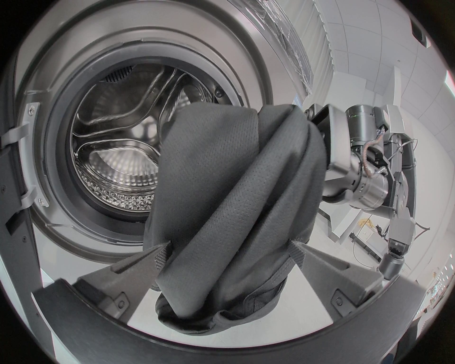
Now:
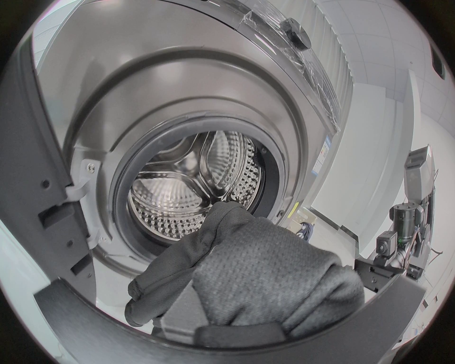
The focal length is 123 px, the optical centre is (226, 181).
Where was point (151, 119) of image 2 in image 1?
[88, 50]
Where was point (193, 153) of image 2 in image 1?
[152, 118]
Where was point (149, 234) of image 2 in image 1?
[95, 202]
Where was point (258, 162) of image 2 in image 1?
hidden
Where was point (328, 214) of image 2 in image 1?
hidden
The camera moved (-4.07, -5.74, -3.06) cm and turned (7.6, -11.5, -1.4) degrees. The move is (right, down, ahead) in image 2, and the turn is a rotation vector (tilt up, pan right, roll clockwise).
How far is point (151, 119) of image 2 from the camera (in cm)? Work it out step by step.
Same point in image 1: (88, 50)
Lens distortion: too large to triangulate
Depth by eye ≈ 10.3 cm
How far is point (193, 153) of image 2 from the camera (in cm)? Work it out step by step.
Same point in image 1: (152, 118)
Lens distortion: too large to triangulate
Depth by eye ≈ 41.9 cm
